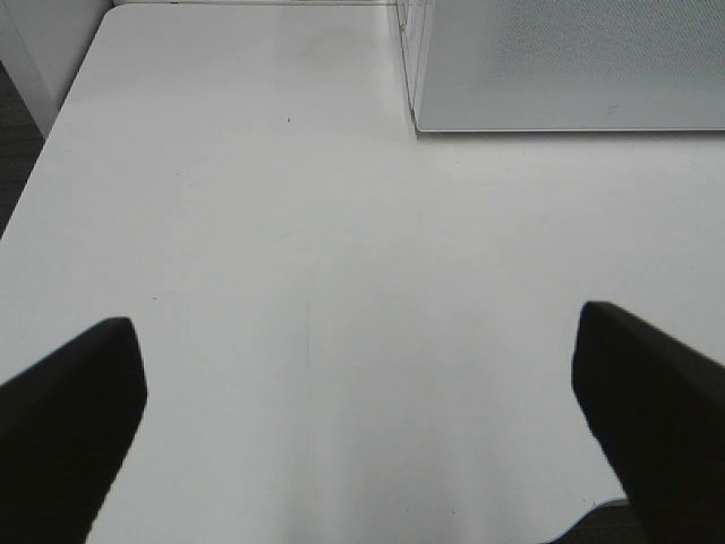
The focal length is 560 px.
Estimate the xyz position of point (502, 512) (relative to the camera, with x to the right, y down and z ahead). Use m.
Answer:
(0.087, 0.163, 0.346)

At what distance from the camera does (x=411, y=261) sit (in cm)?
46.4

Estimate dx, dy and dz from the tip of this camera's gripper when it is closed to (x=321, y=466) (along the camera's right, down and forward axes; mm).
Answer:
(-25, 109, 239)

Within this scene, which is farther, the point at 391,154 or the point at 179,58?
the point at 179,58

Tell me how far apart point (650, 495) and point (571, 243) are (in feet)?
1.331

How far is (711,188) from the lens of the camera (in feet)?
1.715

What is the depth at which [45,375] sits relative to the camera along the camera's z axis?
94mm

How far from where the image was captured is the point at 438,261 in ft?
1.525

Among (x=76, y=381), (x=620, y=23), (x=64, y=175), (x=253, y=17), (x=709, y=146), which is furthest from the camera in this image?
(x=253, y=17)

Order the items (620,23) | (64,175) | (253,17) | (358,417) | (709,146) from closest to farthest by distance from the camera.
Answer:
(358,417) → (620,23) → (64,175) → (709,146) → (253,17)

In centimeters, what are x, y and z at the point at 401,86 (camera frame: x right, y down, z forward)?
(4.5, -17.5, 61.3)

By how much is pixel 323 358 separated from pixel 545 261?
0.665 ft

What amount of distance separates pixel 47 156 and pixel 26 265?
0.131 m

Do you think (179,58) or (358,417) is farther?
(179,58)

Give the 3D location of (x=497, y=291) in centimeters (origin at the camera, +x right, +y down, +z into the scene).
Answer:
(11.0, 3.6, 44.7)

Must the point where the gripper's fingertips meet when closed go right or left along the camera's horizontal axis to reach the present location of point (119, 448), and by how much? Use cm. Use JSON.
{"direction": "left", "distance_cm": 4.7}

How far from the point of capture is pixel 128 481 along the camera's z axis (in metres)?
0.352

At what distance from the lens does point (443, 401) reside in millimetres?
388

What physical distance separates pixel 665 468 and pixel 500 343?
331 mm

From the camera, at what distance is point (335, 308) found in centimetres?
43.4

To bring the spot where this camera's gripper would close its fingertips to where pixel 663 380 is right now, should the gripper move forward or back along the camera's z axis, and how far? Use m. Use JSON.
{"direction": "back", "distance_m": 0.029}

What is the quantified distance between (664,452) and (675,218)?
47.1cm

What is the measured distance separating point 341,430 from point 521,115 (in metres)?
0.334

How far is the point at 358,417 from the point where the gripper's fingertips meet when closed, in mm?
273

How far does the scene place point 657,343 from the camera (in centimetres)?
9.9

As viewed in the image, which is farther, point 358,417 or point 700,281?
point 700,281

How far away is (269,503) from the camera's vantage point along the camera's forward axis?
1.133 feet
